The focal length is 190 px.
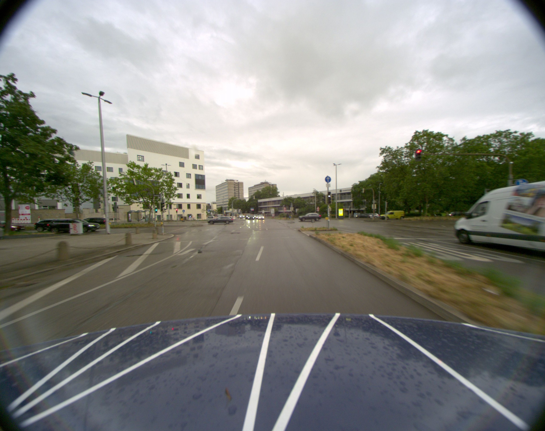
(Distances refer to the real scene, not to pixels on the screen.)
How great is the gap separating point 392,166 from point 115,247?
4015 centimetres

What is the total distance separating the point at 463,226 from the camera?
9446 millimetres

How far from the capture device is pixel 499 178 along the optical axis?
30.8m

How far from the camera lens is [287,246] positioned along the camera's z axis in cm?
1019

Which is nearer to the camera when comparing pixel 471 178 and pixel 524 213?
pixel 524 213

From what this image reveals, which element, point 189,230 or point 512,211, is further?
point 189,230

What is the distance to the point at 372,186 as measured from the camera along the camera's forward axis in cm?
5740

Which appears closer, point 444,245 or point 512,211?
point 512,211

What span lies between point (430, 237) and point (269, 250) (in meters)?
12.3

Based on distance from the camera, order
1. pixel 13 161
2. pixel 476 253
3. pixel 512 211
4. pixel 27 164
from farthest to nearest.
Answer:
pixel 27 164
pixel 13 161
pixel 476 253
pixel 512 211

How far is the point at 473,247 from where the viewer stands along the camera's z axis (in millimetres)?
9293

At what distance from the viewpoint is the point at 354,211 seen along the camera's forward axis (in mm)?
77869

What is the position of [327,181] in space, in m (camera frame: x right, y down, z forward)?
(4.82, -3.23, 17.13)

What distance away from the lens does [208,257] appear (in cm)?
807

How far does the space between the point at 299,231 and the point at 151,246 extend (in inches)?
471

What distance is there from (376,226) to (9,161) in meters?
34.4

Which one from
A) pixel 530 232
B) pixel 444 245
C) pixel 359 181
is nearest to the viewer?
pixel 530 232

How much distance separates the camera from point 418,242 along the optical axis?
1086 cm

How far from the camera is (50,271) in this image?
6.04 m

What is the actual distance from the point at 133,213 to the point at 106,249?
180 ft

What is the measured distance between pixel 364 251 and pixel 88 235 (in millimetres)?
24300

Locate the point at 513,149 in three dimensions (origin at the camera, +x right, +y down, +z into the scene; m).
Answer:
(38.10, -10.79, 30.32)

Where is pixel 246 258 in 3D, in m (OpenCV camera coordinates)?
(-1.09, 1.64, 7.66)
